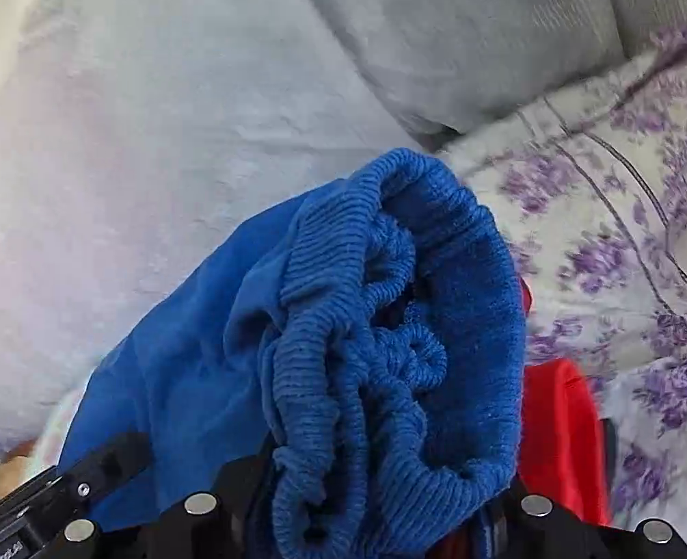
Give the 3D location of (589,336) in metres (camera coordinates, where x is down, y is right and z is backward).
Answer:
(0.040, 0.188, -0.282)

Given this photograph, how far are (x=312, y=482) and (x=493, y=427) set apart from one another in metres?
0.043

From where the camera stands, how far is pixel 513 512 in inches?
2.77

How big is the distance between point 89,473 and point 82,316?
654mm

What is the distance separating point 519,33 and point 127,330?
72.7 centimetres

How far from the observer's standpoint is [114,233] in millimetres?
568

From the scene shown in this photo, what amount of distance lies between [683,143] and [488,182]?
187 mm

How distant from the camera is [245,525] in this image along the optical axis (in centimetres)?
7.3

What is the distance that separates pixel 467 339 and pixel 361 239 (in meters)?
0.039

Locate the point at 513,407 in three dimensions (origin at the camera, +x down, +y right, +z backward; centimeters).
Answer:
(3.0, 4.0, -9.0)

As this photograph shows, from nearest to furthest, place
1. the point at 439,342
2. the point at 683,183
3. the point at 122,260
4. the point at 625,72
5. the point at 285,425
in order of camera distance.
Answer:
1. the point at 285,425
2. the point at 439,342
3. the point at 683,183
4. the point at 625,72
5. the point at 122,260

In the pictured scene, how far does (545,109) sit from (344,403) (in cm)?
40.0

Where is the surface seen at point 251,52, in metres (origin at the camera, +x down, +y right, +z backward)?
(-0.229, -0.095, -0.374)

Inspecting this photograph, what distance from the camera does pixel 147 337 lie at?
17.3 centimetres

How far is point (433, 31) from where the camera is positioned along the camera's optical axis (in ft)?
1.118

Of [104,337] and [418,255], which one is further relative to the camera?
[104,337]

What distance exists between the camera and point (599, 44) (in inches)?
12.92

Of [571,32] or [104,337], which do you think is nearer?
[571,32]

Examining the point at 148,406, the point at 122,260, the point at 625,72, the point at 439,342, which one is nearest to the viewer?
the point at 439,342

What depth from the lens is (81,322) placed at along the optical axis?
2.232ft

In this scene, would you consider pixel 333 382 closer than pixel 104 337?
Yes

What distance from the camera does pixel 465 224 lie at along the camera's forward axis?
0.345 feet

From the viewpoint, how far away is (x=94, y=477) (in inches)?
5.49
